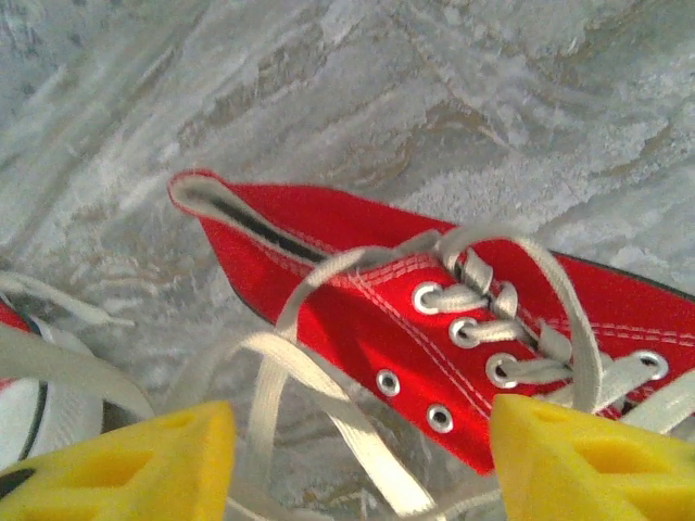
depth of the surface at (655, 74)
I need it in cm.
19.2 centimetres
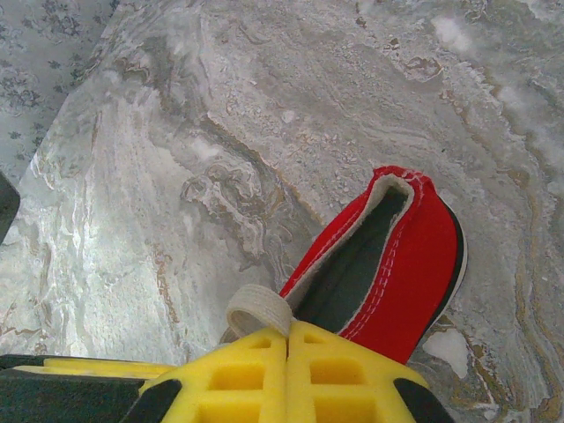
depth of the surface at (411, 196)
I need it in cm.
11.9 centimetres
